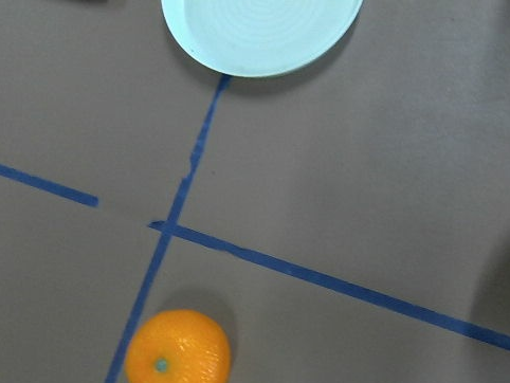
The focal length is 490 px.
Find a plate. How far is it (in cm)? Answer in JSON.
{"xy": [249, 21], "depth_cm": 43.6}
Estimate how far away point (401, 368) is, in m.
0.369
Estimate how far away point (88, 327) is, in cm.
41.3
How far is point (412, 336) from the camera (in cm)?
37.2
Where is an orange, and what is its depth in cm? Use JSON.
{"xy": [178, 360], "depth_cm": 33.9}
